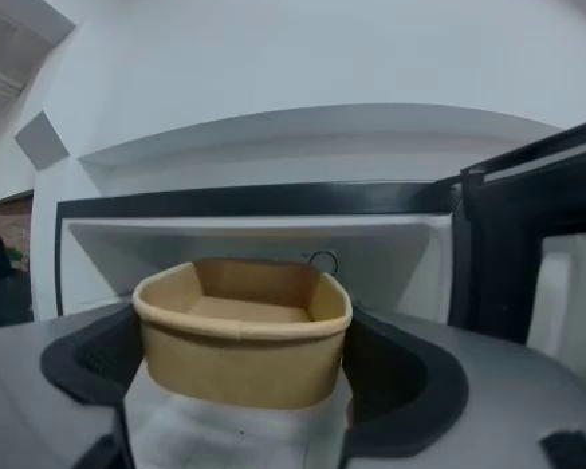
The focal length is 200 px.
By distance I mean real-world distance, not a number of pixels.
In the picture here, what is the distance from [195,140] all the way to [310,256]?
47.4 cm

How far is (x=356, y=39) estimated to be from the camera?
0.397 meters

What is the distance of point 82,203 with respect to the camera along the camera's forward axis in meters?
0.152

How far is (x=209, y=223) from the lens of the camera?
0.145 m

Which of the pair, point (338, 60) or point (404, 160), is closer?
point (338, 60)

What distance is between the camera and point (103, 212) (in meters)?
0.150

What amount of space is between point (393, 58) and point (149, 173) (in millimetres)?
841

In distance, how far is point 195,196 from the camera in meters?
0.146

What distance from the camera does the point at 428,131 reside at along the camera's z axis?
1.678ft

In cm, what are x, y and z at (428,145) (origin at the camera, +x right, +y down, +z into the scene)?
(40.9, -24.7, 53.2)

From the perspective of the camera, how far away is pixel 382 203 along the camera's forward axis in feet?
0.459

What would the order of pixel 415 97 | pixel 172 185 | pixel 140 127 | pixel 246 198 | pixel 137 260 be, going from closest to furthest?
1. pixel 246 198
2. pixel 137 260
3. pixel 415 97
4. pixel 140 127
5. pixel 172 185

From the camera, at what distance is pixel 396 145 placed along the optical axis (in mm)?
539

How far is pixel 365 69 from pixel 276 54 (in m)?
0.228

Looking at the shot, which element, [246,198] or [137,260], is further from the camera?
[137,260]

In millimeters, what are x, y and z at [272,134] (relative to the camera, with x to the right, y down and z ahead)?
(-49, -282, 530)

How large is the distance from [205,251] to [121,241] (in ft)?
0.481

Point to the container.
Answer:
[243, 346]
